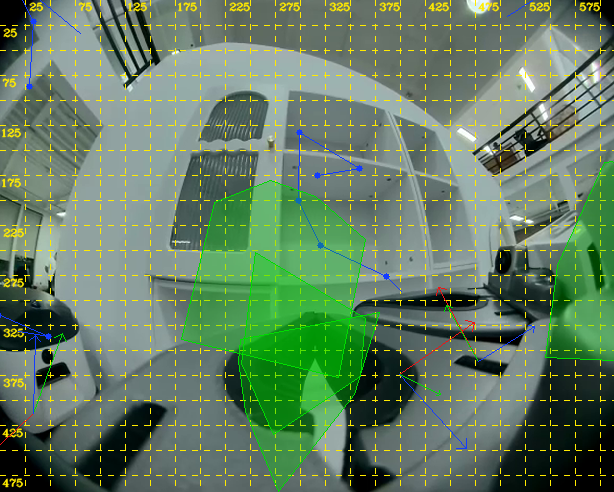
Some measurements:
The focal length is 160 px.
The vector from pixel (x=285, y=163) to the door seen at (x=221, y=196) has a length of 198 millimetres.
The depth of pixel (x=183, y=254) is 282 millimetres.
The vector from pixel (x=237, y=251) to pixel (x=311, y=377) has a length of 547 millimetres.
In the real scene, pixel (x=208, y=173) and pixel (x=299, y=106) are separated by 452 millimetres, point to point.
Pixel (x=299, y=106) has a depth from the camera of 489 millimetres.
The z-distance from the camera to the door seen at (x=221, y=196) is 321 millimetres.
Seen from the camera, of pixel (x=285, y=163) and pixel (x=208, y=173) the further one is pixel (x=285, y=163).
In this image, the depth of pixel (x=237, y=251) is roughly 303 millimetres.
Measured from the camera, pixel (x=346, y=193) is 583 millimetres away.
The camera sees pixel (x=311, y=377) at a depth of 506 millimetres.
